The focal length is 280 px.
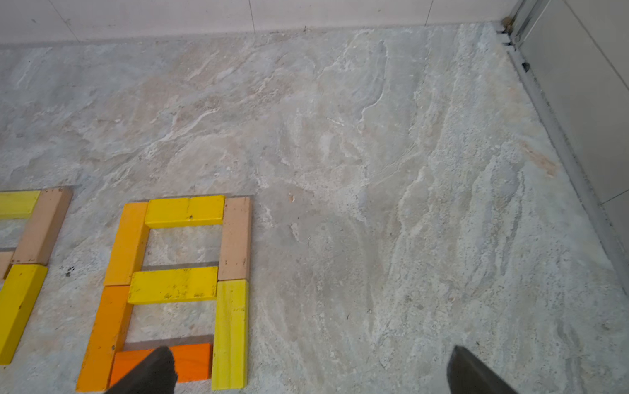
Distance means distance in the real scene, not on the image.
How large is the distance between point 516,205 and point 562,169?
0.091 meters

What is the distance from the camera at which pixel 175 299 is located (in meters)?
0.282

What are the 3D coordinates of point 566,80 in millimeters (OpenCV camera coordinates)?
(327, -141, 373)

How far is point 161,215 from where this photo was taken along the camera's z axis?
322 millimetres

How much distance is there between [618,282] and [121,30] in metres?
0.757

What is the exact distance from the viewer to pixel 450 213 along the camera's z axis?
13.13 inches

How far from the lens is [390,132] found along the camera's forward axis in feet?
1.283

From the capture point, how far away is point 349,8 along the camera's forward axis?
19.13 inches

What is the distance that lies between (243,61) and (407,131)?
29.0 cm

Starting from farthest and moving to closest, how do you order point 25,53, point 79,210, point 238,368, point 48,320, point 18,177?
point 25,53
point 18,177
point 79,210
point 48,320
point 238,368

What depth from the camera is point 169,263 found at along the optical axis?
0.312 meters

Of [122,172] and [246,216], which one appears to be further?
[122,172]

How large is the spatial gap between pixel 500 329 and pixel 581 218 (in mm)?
172

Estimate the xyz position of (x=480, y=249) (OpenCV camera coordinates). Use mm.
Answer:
(183, 54, 313)

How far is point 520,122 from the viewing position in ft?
1.312

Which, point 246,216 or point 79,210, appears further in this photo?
point 79,210

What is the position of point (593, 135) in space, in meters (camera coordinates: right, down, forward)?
(0.337, -0.069, 0.348)

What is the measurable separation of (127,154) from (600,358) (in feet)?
1.889

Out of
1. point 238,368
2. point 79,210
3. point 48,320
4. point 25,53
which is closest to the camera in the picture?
point 238,368

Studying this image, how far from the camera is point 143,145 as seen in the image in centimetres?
38.7

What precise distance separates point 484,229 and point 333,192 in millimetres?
177

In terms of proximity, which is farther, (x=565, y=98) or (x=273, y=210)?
(x=565, y=98)

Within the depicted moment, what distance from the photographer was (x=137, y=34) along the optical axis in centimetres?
47.8
